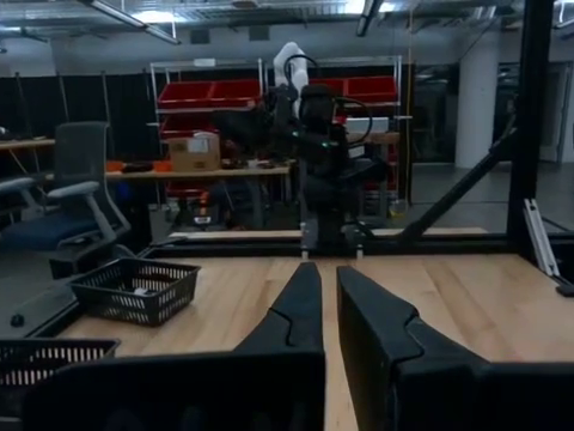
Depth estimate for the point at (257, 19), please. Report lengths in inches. 187.5 inches
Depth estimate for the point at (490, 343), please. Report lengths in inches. 17.4 inches
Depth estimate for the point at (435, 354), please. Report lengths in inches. 2.4 inches
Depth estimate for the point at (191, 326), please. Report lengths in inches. 20.8 inches
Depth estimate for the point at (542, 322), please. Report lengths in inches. 18.6 inches
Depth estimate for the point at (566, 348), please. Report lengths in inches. 16.4 inches
